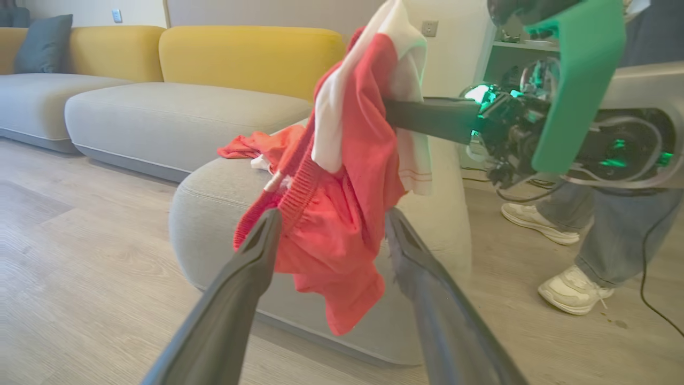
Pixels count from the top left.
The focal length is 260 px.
**So how far away from us is the surface at x=47, y=238 in this picture? Give it in millimetres.**
Around 810 millimeters.

**Give the 3D distance separating the surface at x=113, y=155 and the surface at x=47, y=238. Give it in millimetres.**
Around 501 millimeters.

**How far back is the surface at x=113, y=155 relative to the surface at x=545, y=299, as seen by the camera? Give it in millimetres.**
Around 461 millimeters.

**Distance between the surface at x=61, y=181 and the surface at x=545, y=299 please
Give it in millimetres.**
Around 1938 millimeters.

